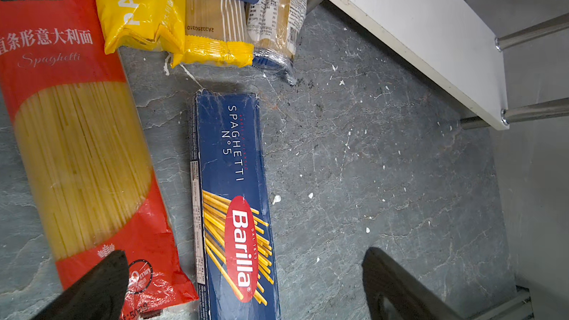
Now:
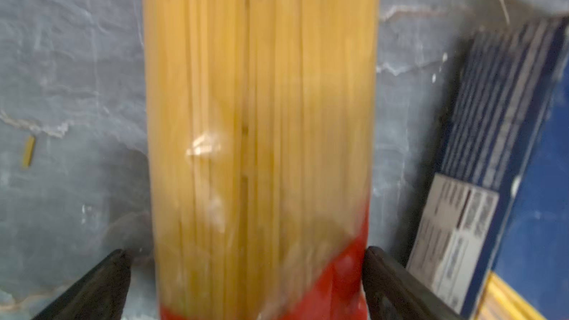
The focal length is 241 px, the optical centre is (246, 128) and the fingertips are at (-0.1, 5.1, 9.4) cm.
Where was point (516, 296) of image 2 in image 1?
[213, 194]
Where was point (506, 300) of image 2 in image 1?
[210, 197]
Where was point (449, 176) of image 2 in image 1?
[192, 161]
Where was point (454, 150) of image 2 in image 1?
[189, 150]
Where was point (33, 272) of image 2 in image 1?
out of view
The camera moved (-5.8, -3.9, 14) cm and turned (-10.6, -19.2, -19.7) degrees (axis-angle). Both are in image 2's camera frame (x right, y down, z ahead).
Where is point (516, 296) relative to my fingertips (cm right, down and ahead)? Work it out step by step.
Match in image 1: (213, 194)
Lens distortion: small
With the camera's turn undone = (213, 194) rotated by (10.6, 19.2, 19.7) degrees = (281, 148)
Shift in x = 281 - 516 = -235 px
Pixels from centre = 281 - 246 = 35 px
Depth = (focal length * move right - pixels from centre * move ahead) / shift = (241 * (-5.8) - 35 * 14) / (-235) = (-1397.8 - 490) / (-235) = -1887.8 / (-235) = 8.0 cm
Right of the camera ≈ 9.0 cm
Down from the camera ≈ 5.3 cm
From the fingertips = (right, down, depth) - fingertips = (9.0, 5.3, 8.0) - (-0.1, 5.1, 9.4) = (9.1, 0.2, -1.4) cm
Is that point where the fingertips would close? no
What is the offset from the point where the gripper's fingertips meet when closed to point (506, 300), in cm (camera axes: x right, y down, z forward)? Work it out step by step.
Match in image 1: (210, 197)
Lens distortion: small
With the camera's turn undone = (210, 197) rotated by (10.6, 19.2, 19.7) degrees = (277, 149)
Shift in x = 277 - 506 = -229 px
Pixels from centre = 277 - 246 = 31 px
Depth = (focal length * move right - pixels from centre * move ahead) / shift = (241 * (-5.8) - 31 * 14) / (-229) = (-1397.8 - 434) / (-229) = -1831.8 / (-229) = 8.0 cm
Right of the camera ≈ 8.6 cm
Down from the camera ≈ 5.4 cm
From the fingertips = (right, down, depth) - fingertips = (8.6, 5.4, 8.0) - (-0.1, 5.1, 9.4) = (8.7, 0.3, -1.4) cm
Is that point where the fingertips would close? no
